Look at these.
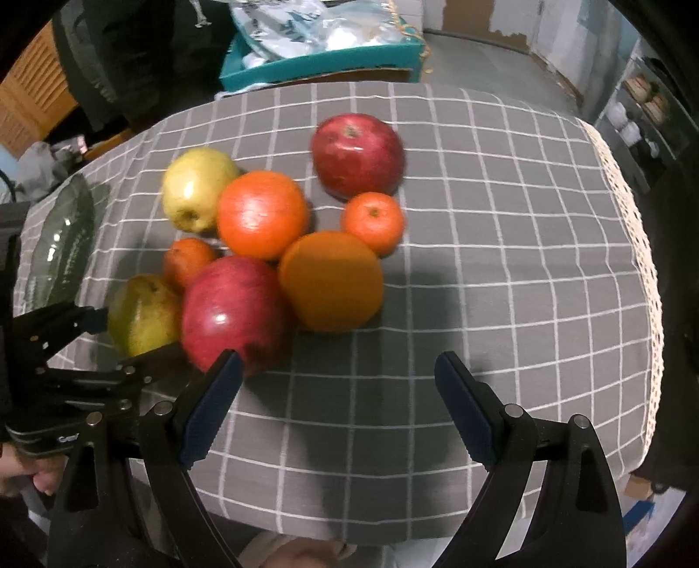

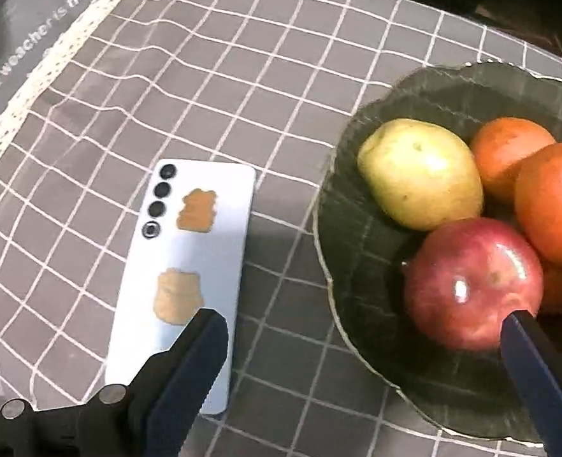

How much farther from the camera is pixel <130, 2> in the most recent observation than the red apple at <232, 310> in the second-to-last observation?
0.197 m.
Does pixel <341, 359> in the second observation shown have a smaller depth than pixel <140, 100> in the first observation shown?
Yes.
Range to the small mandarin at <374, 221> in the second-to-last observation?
0.164 m.
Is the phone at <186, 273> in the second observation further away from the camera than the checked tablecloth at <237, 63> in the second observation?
No.
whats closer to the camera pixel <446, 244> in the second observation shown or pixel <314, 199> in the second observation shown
Pixel <446, 244> in the second observation shown.
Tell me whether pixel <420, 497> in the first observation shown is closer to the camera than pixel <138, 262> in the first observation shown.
Yes.
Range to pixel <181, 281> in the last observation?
0.225 m.
